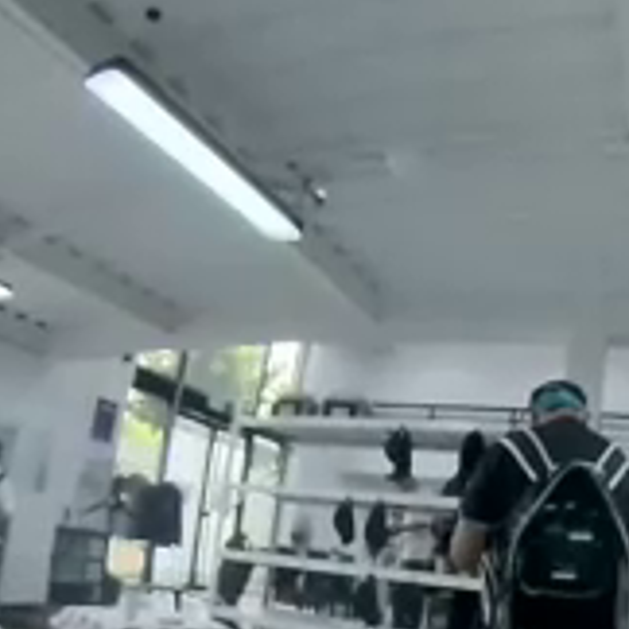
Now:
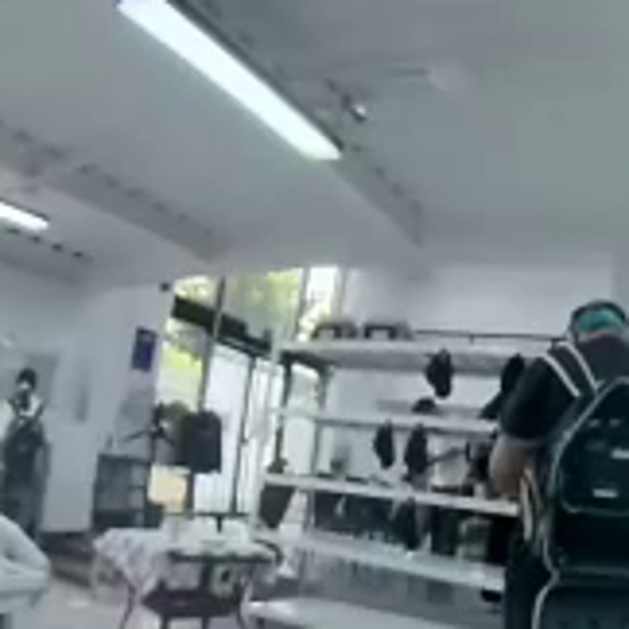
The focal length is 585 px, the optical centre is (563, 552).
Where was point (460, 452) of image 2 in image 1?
[422, 526]
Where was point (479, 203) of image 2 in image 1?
[438, 281]
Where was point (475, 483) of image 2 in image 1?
[437, 558]
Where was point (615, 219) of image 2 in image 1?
[570, 295]
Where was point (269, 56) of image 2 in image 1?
[234, 136]
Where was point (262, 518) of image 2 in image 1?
[220, 594]
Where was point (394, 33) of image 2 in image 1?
[354, 116]
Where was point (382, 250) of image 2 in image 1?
[342, 327]
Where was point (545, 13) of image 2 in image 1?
[500, 99]
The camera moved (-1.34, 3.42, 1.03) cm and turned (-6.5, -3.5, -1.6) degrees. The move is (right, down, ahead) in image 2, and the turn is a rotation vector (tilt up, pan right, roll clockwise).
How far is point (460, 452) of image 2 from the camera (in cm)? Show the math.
In image 1: (422, 526)
Lens distortion: small
Corrected for the turn = (422, 526) rotated by (6.5, 3.5, 1.6) degrees = (460, 456)
Shift in y = 456 - 452 = 4 px, too small to triangulate
Estimated depth ~ 330.8 cm
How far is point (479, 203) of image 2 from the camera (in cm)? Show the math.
In image 1: (438, 281)
Lens distortion: too large to triangulate
Estimated depth ~ 329.7 cm
